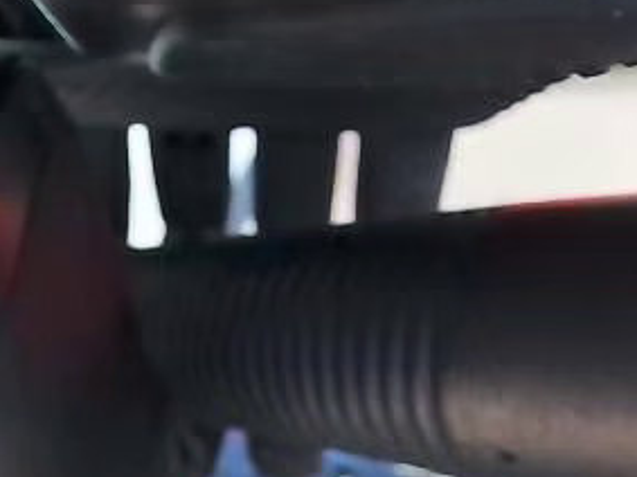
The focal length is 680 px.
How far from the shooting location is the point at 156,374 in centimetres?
7.7

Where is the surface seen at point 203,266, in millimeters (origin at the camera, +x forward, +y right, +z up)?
(82, -14, -3)

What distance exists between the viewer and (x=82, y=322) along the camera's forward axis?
6.4cm

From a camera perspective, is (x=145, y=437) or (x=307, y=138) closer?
(x=145, y=437)

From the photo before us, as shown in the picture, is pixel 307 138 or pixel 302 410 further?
pixel 307 138

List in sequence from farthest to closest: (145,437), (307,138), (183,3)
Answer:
(307,138)
(145,437)
(183,3)

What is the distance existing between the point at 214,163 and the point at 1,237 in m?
0.068

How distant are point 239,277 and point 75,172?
0.90 inches

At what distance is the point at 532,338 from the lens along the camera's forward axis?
0.215 feet

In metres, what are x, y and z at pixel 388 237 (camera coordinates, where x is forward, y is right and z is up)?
(0.076, 0.007, 0.000)

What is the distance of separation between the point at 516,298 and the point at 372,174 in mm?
51

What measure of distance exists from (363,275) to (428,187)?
5.1 centimetres

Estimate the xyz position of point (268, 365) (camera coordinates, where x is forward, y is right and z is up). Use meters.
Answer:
(0.076, -0.006, -0.014)

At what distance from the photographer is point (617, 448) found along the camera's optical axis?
0.207 feet

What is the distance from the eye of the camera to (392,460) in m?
0.078

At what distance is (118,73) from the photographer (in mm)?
71

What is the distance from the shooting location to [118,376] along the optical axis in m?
0.070

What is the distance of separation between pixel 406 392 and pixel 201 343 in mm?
24

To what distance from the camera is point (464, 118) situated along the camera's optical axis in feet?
0.278

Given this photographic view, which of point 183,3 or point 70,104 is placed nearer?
point 183,3

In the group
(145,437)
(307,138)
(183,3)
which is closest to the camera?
(183,3)

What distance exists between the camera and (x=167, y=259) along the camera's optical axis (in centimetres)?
8.7
